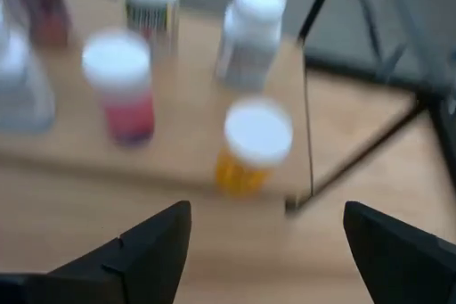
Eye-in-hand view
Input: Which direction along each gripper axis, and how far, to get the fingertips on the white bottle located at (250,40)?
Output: left: 0.01 metres, up: 0.07 metres, forward: 0.16 metres
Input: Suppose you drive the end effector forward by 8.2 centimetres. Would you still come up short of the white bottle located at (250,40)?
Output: yes
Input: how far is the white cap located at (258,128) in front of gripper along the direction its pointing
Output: 0.09 metres
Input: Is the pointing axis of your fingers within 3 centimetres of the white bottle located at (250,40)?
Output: no
